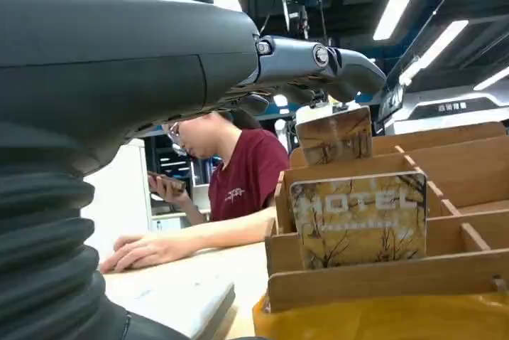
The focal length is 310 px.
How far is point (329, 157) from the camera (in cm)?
22.9
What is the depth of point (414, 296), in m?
0.121
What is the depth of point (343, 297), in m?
0.124
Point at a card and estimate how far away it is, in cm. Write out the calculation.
Position in the image: (360, 213)
Endpoints: (297, 226), (425, 214)
Span in the image = sqrt((425 - 297)**2 + (226 - 214)**2) = 129 px
Real span ~ 5.0 cm
Depth = focal length * real span / span in the image = 310 * 5.0 / 129 = 12.0 cm
